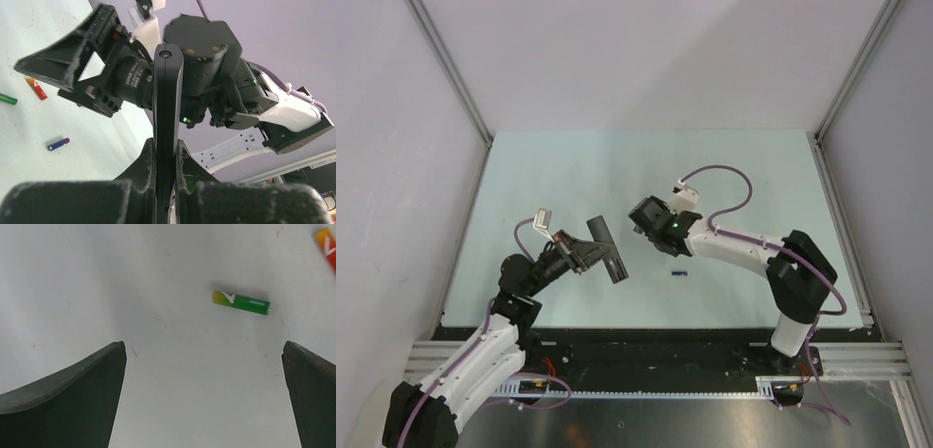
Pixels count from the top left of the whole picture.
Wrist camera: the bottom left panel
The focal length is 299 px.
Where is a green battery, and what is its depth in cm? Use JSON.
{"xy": [241, 302], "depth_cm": 22.0}
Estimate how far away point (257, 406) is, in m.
0.23
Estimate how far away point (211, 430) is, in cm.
25.1
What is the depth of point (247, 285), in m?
0.23
